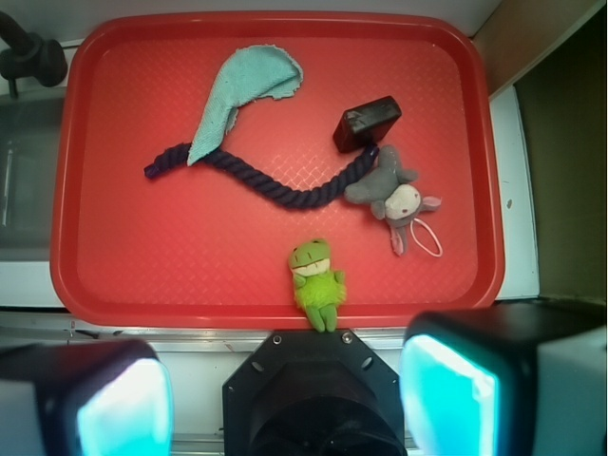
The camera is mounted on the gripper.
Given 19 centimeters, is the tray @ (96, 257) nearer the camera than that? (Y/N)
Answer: N.
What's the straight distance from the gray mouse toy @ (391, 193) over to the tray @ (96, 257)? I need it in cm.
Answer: 28 centimeters.
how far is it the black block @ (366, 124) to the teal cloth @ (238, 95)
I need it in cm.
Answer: 12 centimeters.
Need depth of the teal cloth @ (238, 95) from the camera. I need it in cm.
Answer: 29 centimeters.
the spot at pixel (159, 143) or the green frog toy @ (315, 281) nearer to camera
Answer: The green frog toy @ (315, 281).
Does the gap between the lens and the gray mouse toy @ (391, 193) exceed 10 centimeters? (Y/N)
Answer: Y.
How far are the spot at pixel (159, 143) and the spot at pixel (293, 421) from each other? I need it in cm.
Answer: 26 centimeters.
